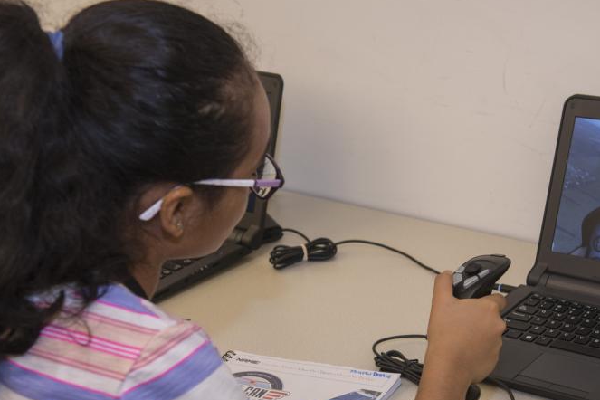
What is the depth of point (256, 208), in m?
1.435
